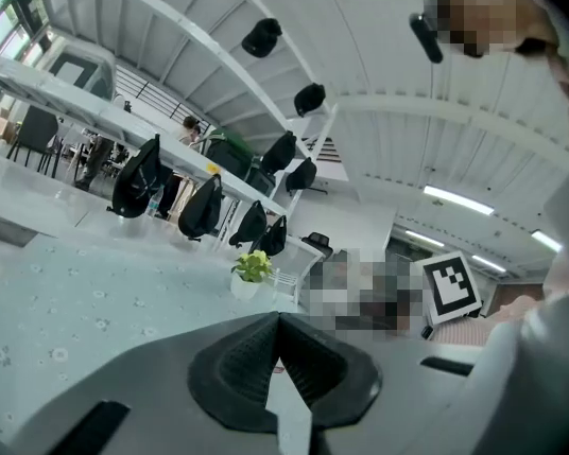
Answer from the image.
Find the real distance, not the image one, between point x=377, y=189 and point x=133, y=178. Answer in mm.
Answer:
About 4471 millimeters.
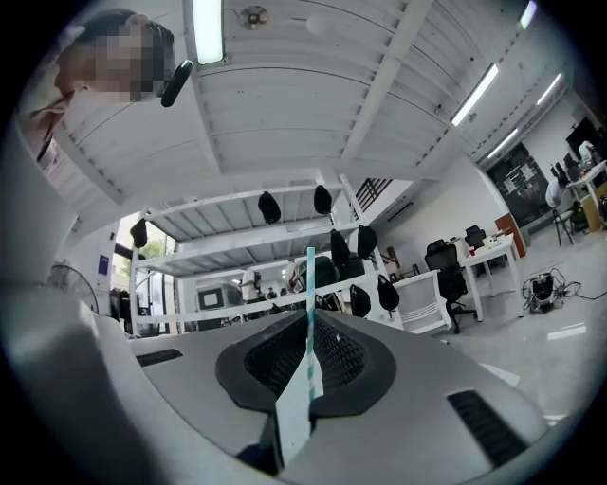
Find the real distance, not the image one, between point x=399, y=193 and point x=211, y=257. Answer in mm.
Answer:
About 4314 millimeters.
